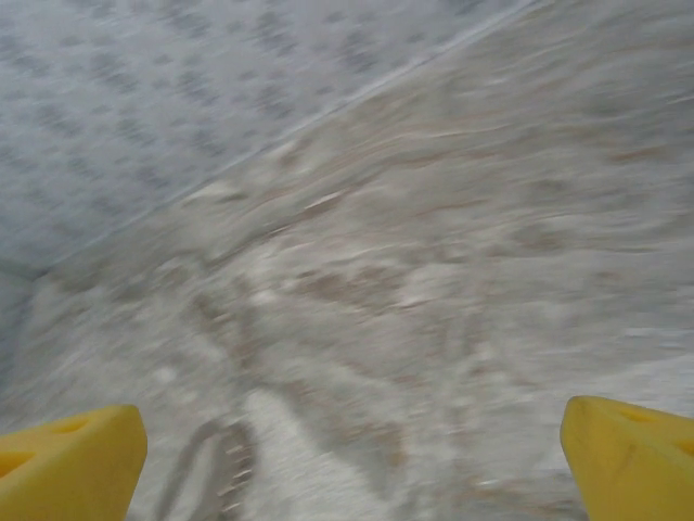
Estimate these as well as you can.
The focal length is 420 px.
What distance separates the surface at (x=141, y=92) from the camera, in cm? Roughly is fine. Roughly 48 centimeters.
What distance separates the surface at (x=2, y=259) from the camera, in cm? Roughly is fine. Roughly 78 centimeters.
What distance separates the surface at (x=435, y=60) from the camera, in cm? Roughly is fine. Roughly 43 centimeters.
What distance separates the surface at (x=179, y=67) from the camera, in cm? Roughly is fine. Roughly 45 centimeters.
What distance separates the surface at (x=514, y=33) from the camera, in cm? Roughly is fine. Roughly 38 centimeters.
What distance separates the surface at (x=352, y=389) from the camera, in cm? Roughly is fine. Roughly 33 centimeters.
